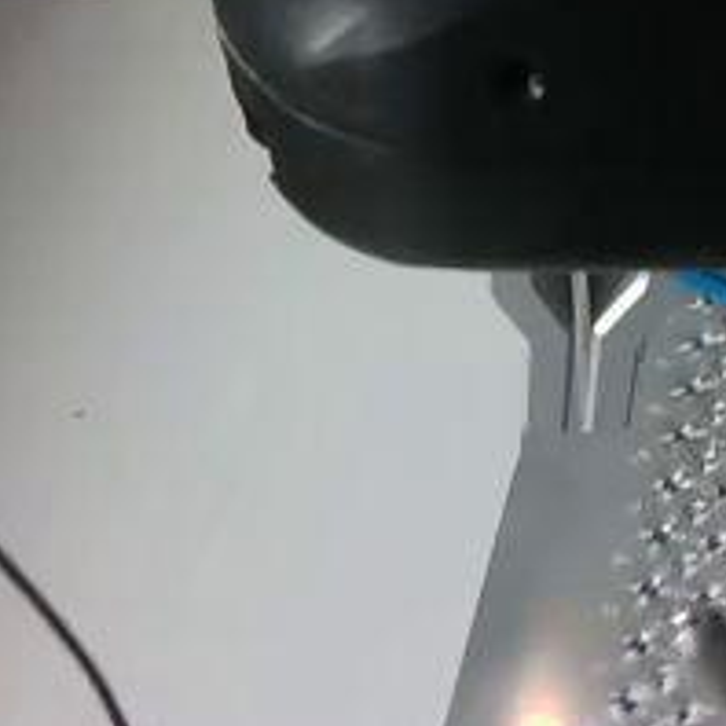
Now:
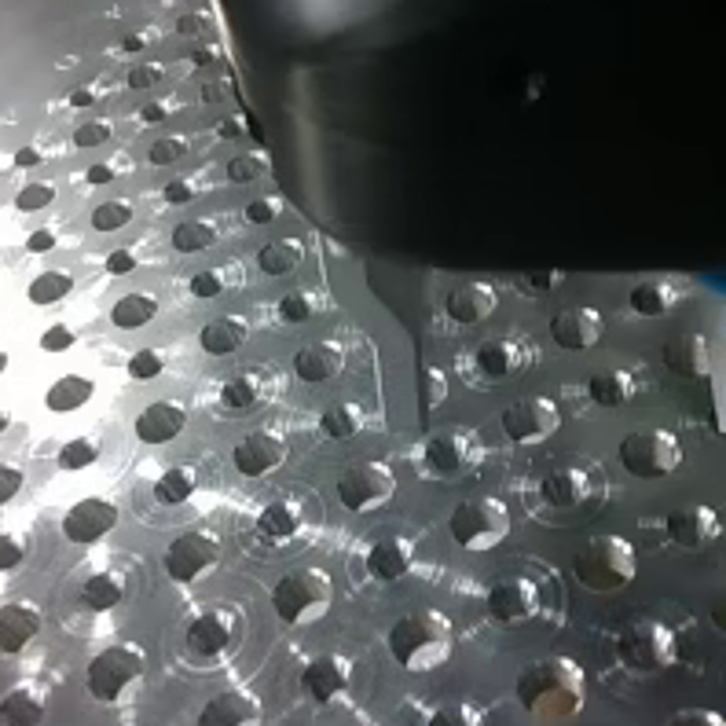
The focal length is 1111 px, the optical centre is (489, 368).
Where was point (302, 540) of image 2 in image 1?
out of view
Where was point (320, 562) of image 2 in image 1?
out of view
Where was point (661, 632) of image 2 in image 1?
out of view
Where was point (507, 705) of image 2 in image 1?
out of view
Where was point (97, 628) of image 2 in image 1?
out of view
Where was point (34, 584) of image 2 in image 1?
out of view
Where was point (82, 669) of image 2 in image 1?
out of view
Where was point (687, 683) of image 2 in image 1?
out of view
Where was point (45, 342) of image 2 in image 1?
out of view
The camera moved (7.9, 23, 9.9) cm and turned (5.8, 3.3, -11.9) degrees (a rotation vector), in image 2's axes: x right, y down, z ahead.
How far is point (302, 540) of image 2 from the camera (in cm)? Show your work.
Same point in image 1: out of view, so can't triangulate
Depth: about 17.2 cm
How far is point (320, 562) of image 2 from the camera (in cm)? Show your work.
Same point in image 1: out of view, so can't triangulate
Depth: about 16.9 cm
